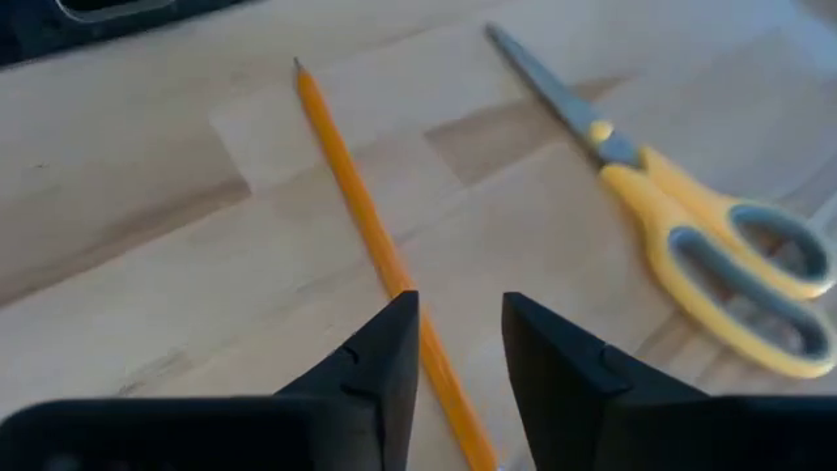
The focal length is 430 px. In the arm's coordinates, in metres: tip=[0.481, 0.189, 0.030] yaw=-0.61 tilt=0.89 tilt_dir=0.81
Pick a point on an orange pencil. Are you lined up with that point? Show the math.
Orange pencil: pixel (352, 196)
Going straight down, the gripper lands at: (443, 342)
Offset right in the image ~ -0.033 m
Offset up in the image ~ 0.051 m
Image right, in the arm's axes = (cos(yaw), sin(yaw)) = (cos(-0.61), sin(-0.61)) = (0.820, -0.573)
Image up, in the arm's axes = (-sin(yaw), cos(yaw)) = (0.573, 0.820)
Move = offset right * image right + offset up * image up = -0.033 * (0.820, -0.573) + 0.051 * (0.573, 0.820) = (0.002, 0.061) m
Target = tip + move = (0.481, 0.189) + (0.002, 0.061) = (0.483, 0.250) m
Length of the move = sqrt(0.002**2 + 0.061**2) = 0.061 m
Lined up (within 0.02 m)? 0.061 >= 0.02, so no
